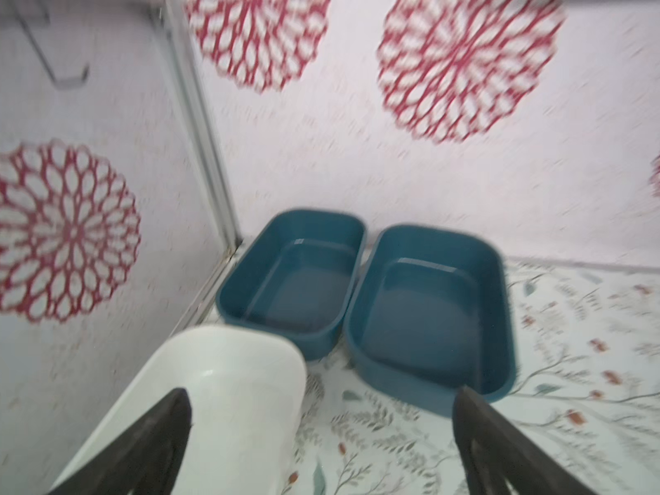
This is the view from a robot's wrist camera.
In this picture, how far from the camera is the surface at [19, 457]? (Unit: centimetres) Around 25.0 cm.
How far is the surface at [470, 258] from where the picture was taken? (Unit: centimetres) Around 41.4 cm.
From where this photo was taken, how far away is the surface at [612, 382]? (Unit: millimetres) Around 288 mm.
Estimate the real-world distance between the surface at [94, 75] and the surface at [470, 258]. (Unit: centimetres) Around 51.1 cm.
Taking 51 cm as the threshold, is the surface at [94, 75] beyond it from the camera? Nope.
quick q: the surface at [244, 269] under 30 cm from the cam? Nope.
